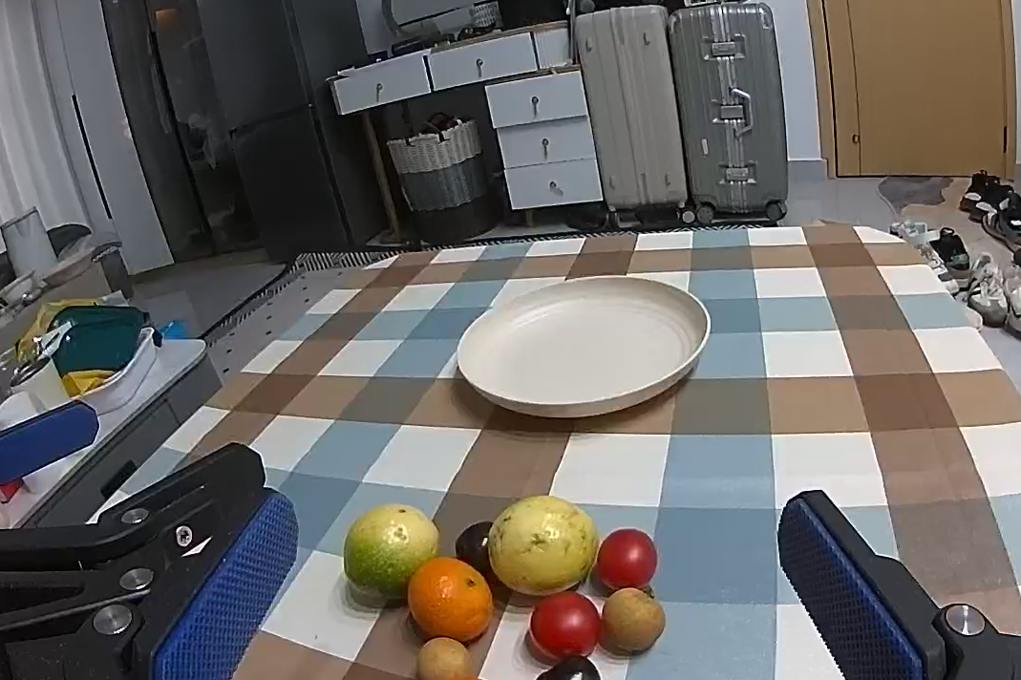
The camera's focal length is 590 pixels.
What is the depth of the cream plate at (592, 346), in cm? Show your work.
Physical size ≈ 20.0 cm
Opposite edges: (459, 370), (709, 323)
Size in the image = sqrt((709 - 459)^2 + (370 - 323)^2) = 254 px
Depth = focal length * physical size / size in the image = 590 * 20.0 / 254 = 46.5 cm
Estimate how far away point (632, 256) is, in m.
0.654
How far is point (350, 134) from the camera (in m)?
2.311
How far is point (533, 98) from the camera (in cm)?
195.5
